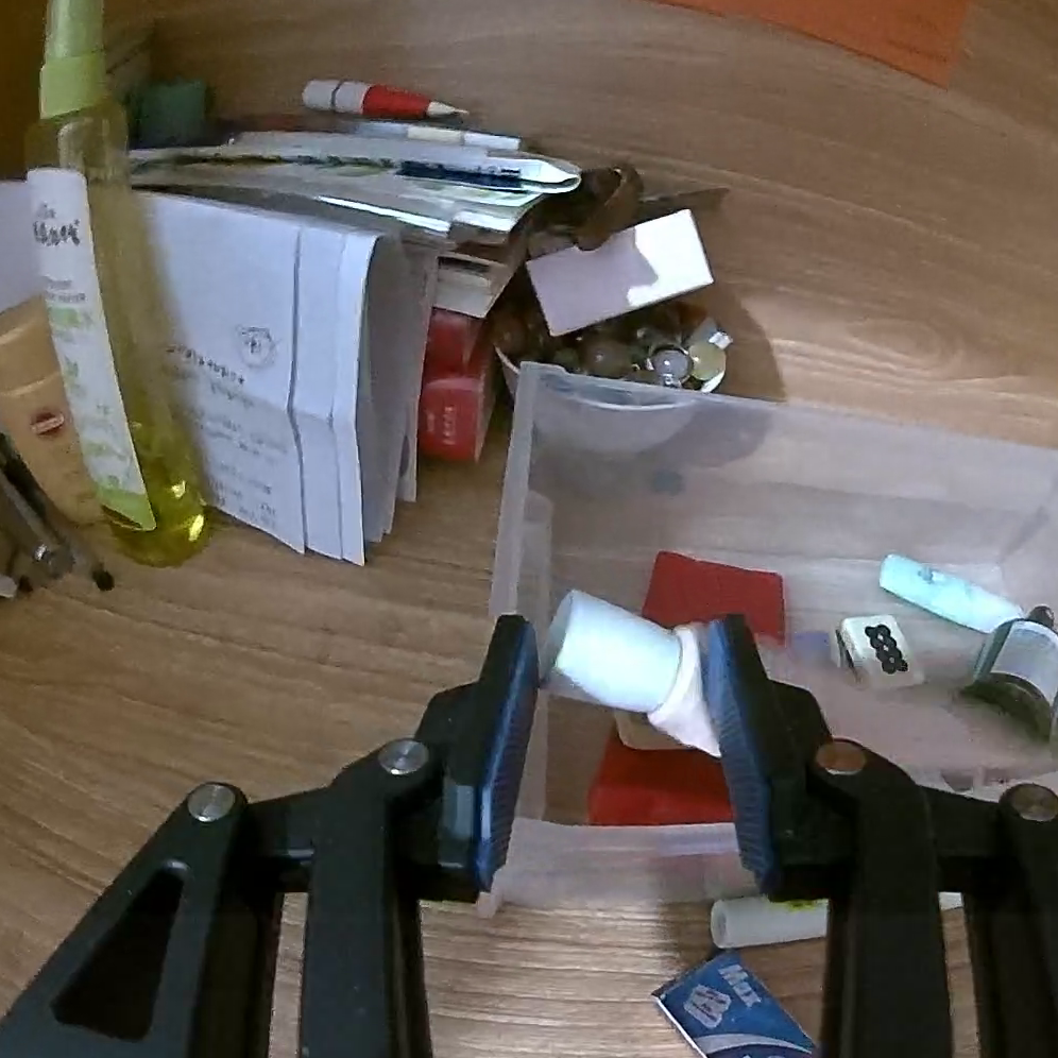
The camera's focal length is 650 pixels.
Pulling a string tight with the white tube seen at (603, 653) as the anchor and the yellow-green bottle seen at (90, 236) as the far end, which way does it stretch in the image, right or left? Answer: left
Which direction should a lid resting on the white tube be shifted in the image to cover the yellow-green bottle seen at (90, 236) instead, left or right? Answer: left
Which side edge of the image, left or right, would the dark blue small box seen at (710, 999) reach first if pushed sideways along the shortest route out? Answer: right
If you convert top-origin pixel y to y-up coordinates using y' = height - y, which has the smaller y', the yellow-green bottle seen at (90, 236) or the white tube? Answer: the white tube
